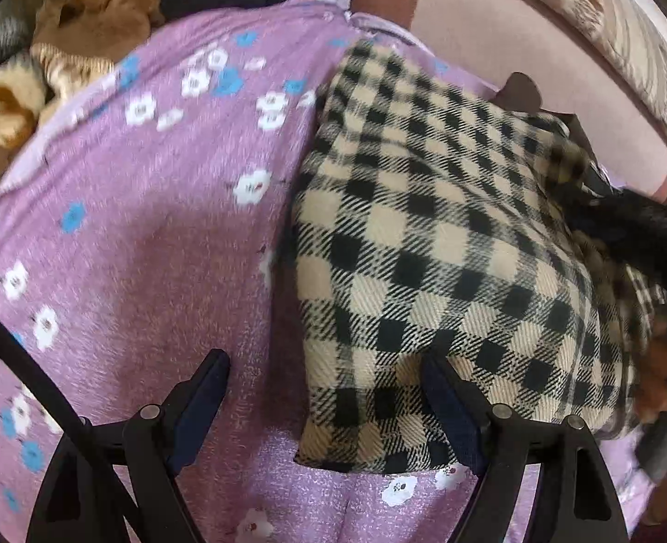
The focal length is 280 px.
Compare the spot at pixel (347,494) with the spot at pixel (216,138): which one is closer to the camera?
The spot at pixel (347,494).

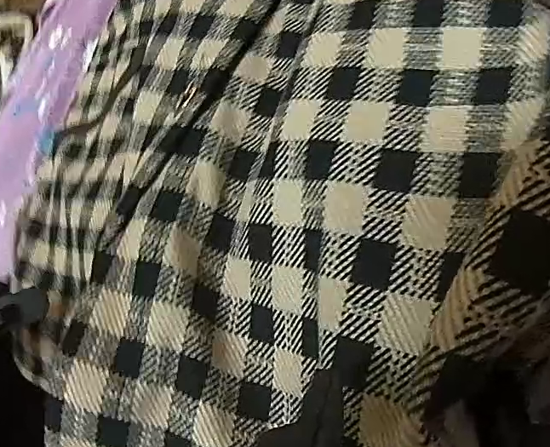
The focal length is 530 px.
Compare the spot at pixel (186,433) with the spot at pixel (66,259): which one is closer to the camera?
The spot at pixel (186,433).

